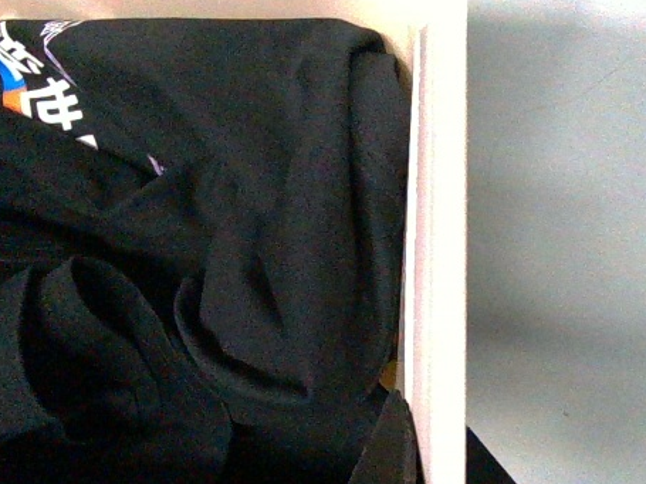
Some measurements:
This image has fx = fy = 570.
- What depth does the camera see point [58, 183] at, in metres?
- 0.27 m.
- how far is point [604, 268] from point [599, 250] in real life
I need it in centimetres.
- 1 cm.
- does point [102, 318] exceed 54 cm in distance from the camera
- No.
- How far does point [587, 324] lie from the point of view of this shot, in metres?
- 0.29 m.
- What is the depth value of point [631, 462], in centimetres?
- 28 cm.
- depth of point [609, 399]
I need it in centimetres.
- 29 cm.
